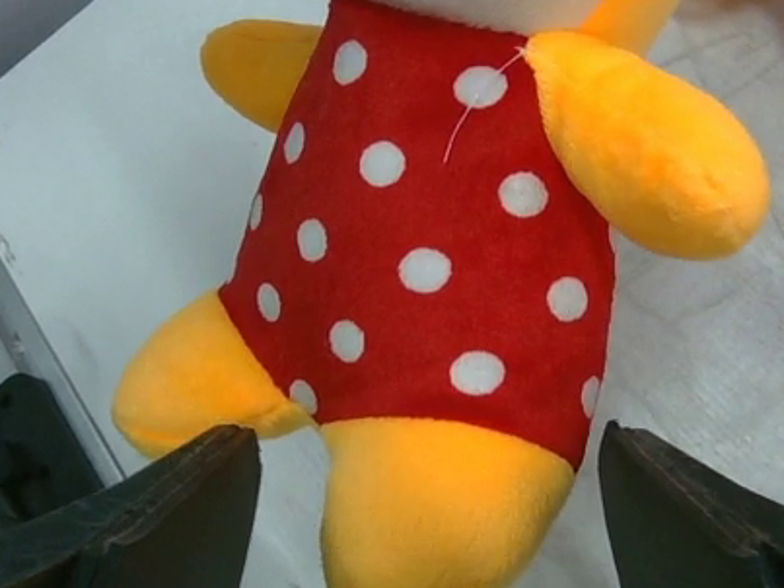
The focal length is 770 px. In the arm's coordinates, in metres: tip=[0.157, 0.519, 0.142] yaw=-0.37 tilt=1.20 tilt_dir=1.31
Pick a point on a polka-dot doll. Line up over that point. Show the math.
Polka-dot doll: at (475, 119)
Going straight down, the gripper lands at: (414, 432)
Offset right in the image ~ 0.019 m
Offset up in the image ~ 0.046 m
Image right, in the arm's axes = (cos(yaw), sin(yaw)) = (cos(-0.37), sin(-0.37)) = (0.932, -0.362)
Image up, in the arm's axes = (-sin(yaw), cos(yaw)) = (0.362, 0.932)
Move = offset right * image right + offset up * image up = 0.019 * (0.932, -0.362) + 0.046 * (0.362, 0.932) = (0.034, 0.036) m
New position = tip + move = (0.157, 0.519) + (0.034, 0.036) = (0.191, 0.555) m
Distance to move = sqrt(0.034**2 + 0.036**2) = 0.050 m
Lined up before moving (within 0.02 m)? 0.050 >= 0.02, so no
